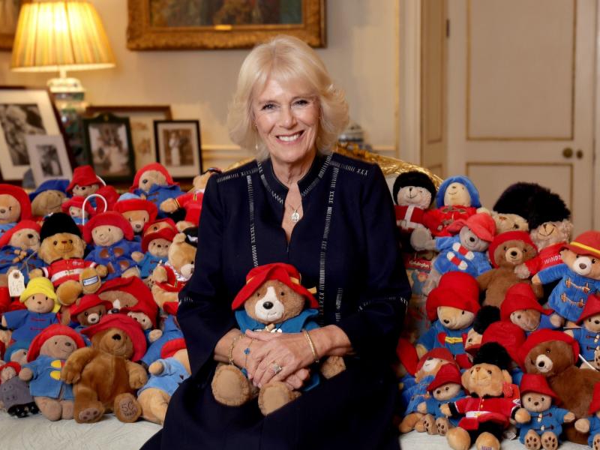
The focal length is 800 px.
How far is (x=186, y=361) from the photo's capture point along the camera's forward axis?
229cm

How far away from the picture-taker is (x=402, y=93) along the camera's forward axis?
4601 mm

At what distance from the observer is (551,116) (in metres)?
5.19

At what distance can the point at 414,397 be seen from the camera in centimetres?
209

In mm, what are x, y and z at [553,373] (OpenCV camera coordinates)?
(628, 369, 1956)

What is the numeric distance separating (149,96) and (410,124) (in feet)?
5.25

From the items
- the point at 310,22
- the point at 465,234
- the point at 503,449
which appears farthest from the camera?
the point at 310,22

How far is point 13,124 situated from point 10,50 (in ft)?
1.79

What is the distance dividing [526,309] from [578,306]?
13 cm

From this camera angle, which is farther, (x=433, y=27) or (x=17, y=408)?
(x=433, y=27)

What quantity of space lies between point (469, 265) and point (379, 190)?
0.40 metres

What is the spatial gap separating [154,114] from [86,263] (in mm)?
2320

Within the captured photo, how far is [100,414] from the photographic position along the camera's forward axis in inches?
85.0

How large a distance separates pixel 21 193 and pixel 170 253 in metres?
0.66

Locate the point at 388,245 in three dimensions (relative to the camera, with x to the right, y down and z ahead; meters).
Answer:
(0.23, 0.05, 2.09)

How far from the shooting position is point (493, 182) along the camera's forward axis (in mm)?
5319

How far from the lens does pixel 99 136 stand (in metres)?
4.48

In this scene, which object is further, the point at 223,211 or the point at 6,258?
the point at 6,258

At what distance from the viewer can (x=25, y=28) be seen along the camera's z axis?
4277 millimetres

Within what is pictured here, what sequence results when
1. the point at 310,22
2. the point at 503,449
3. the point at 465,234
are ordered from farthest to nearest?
the point at 310,22 → the point at 465,234 → the point at 503,449

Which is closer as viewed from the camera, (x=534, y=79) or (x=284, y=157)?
(x=284, y=157)

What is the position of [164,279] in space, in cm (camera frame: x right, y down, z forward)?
(-43, 17, 253)

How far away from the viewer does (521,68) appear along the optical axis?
519 centimetres
